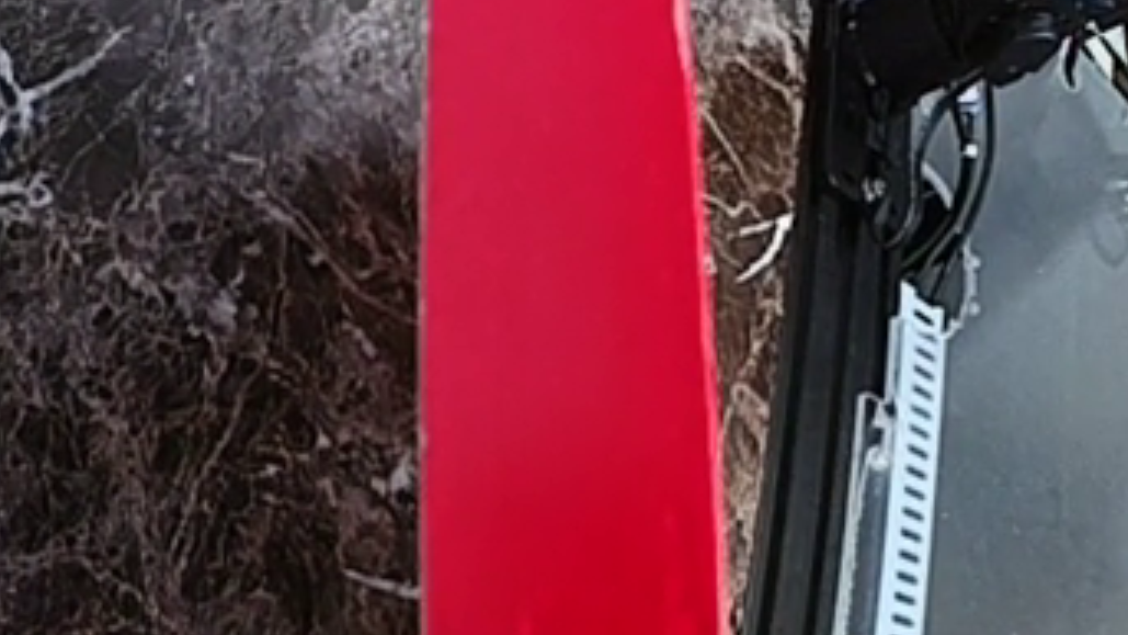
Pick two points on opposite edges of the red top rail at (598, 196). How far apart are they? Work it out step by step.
Physical size ≈ 2.1 cm
Edges: (422, 201), (701, 194)
Apparent size = sqrt((701 - 422)^2 + (201 - 194)^2) = 279 px
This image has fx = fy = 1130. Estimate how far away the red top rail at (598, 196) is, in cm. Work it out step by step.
Distance = focal length * physical size / apparent size = 1130 * 2.1 / 279 = 8.5 cm
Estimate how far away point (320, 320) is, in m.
0.363
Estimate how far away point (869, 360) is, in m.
0.541
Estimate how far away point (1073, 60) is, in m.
0.778
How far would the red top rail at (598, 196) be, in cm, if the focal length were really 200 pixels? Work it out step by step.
Distance = focal length * physical size / apparent size = 200 * 2.1 / 279 = 1.5 cm
